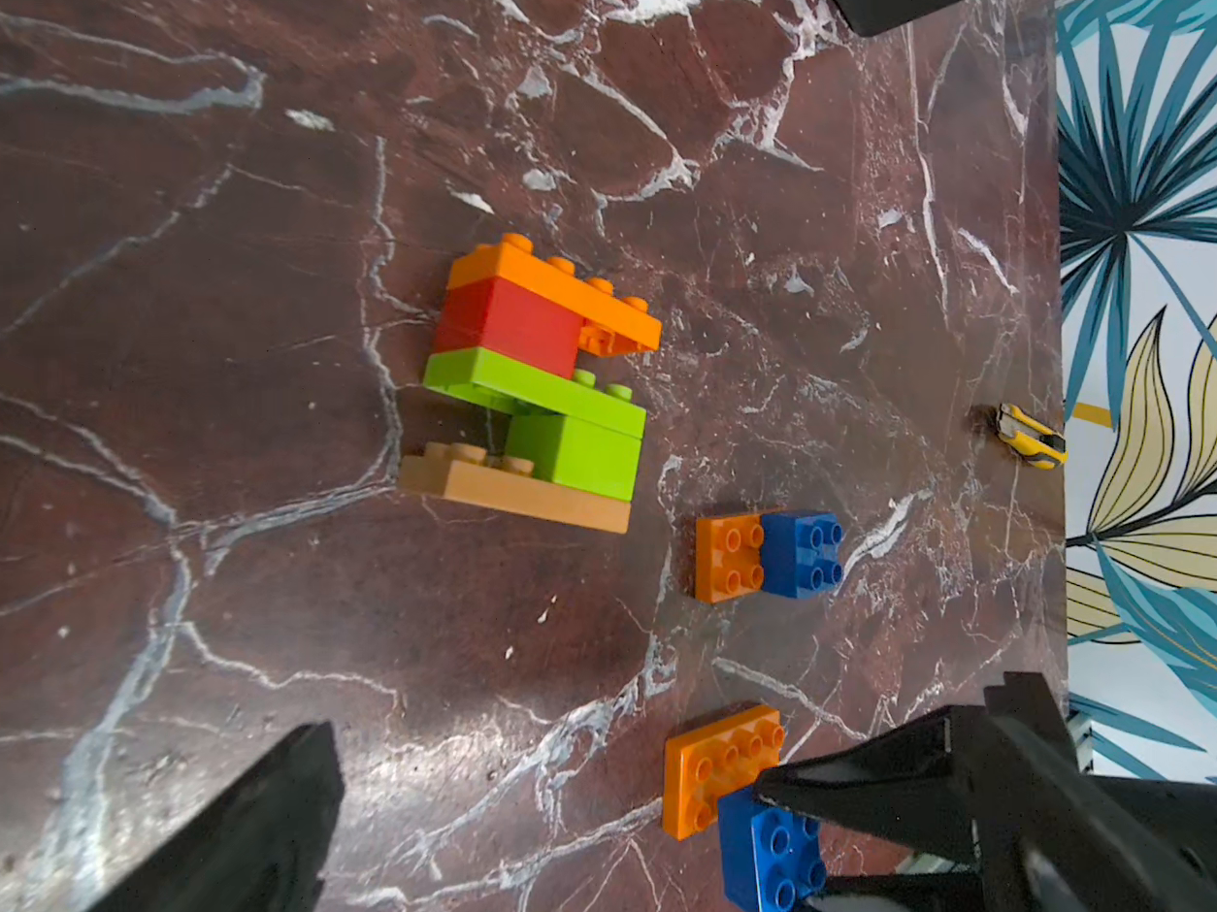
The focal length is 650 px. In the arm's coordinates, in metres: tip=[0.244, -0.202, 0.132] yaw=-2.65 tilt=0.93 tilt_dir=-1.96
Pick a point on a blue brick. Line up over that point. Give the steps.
Blue brick: pixel (773, 854)
Spot straight below the gripper: (339, 602)
Gap right in the image ≈ 0.125 m
Gap up in the image ≈ -0.092 m
Image right, in the arm's axes = (cos(yaw), sin(yaw)) = (cos(-2.65), sin(-2.65)) = (-0.882, -0.472)
Image up, in the arm's axes = (-sin(yaw), cos(yaw)) = (0.472, -0.882)
Move = gap right × image right + gap up × image up = 0.125 × (-0.882, -0.472) + (-0.092) × (0.472, -0.882) = (-0.154, 0.022) m
New position = tip + move = (0.244, -0.202) + (-0.154, 0.022) = (0.090, -0.180) m
Length of the move = √((-0.154)² + 0.022²) = 0.156 m
Already lined up (within 0.02 m)? 0.156 ≥ 0.02, so no
